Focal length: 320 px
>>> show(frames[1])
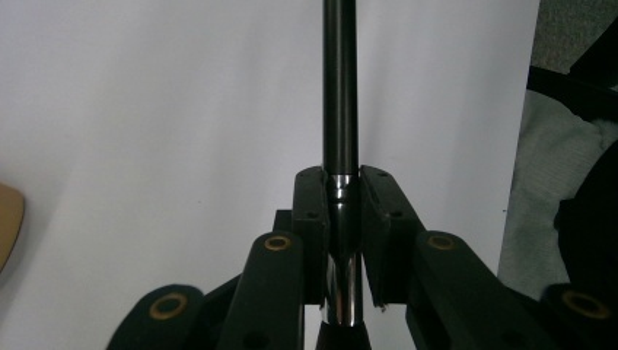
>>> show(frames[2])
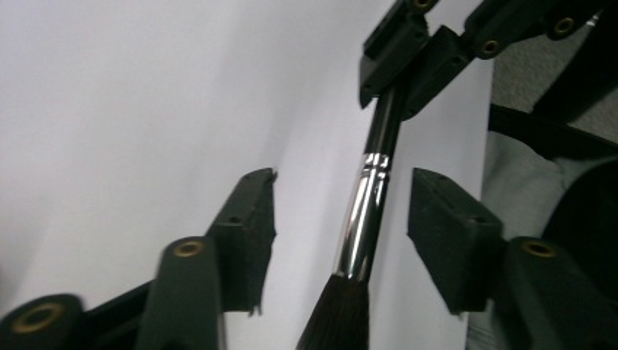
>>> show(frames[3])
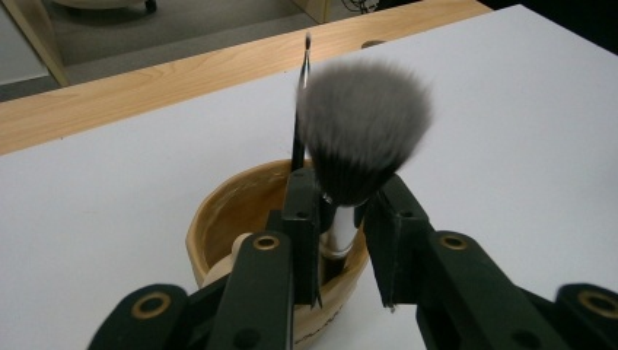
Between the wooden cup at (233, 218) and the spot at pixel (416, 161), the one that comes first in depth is the wooden cup at (233, 218).
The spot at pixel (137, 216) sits 0.212 meters from the camera.
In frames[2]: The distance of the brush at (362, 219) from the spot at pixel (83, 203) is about 0.201 meters.
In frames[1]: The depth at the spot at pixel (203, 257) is 0.187 meters.
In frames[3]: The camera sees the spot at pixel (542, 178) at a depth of 0.262 meters.
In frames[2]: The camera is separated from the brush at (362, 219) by 0.091 meters.
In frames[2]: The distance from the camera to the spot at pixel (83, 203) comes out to 0.207 meters.
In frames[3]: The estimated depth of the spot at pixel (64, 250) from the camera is 0.194 meters.
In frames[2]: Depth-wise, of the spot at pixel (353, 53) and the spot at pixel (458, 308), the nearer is the spot at pixel (458, 308).
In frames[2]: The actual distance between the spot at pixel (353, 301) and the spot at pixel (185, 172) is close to 0.167 meters.
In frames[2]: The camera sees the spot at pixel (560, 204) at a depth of 0.352 meters.
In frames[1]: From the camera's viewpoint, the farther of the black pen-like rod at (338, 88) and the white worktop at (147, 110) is the white worktop.
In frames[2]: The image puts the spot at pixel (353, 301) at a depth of 0.081 meters.
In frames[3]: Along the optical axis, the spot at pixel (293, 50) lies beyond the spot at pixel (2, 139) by 0.115 meters.
